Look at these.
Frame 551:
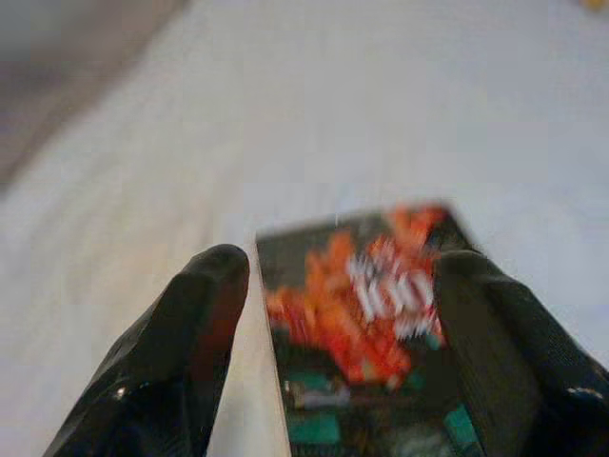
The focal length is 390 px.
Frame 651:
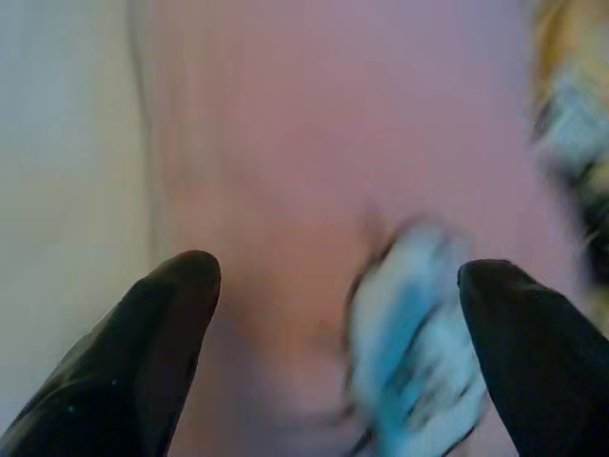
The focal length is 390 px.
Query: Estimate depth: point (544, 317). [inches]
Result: 2.8
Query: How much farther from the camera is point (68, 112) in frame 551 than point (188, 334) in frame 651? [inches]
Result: 11.4
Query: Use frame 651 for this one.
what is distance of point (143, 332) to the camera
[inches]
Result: 2.6
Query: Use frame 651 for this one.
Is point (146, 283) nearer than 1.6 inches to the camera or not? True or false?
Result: False.
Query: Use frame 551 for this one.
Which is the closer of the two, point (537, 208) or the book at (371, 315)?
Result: book at (371, 315)
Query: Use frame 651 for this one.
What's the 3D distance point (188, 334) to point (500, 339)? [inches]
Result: 2.6
